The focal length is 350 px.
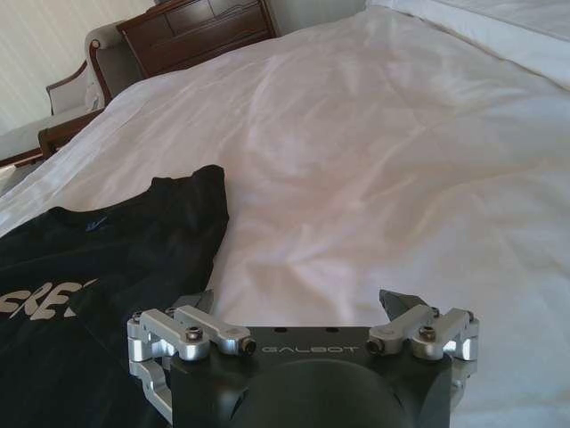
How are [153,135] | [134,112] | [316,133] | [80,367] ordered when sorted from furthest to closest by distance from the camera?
[134,112]
[153,135]
[316,133]
[80,367]

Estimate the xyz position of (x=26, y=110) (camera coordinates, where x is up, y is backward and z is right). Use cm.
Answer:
(110.5, -356.7, -263.3)

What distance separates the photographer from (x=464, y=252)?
25.6cm

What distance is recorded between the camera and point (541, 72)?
16.55 inches

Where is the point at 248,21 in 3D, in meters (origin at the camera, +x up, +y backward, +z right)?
(1.478, -2.624, -0.243)

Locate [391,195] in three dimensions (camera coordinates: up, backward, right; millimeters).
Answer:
(20, -330, 104)

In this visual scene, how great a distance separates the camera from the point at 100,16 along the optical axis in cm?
305.3

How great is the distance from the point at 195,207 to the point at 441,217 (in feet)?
0.90

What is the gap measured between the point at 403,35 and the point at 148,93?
2.745ft

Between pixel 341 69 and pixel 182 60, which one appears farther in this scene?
pixel 182 60

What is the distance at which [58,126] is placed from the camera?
1611 mm

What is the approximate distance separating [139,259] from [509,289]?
0.35 m

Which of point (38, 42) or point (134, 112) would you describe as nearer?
point (134, 112)

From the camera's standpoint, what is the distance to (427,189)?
32.1 cm

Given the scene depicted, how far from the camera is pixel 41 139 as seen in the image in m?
1.64

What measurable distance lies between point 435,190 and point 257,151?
0.967 feet

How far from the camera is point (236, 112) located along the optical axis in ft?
2.29

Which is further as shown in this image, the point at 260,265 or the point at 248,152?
the point at 248,152

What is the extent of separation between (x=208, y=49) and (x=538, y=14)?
2.68m

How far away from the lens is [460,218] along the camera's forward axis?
28.1 cm

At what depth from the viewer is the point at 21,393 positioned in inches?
11.42

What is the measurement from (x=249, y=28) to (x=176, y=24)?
56.0cm

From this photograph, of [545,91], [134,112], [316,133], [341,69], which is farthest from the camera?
[134,112]
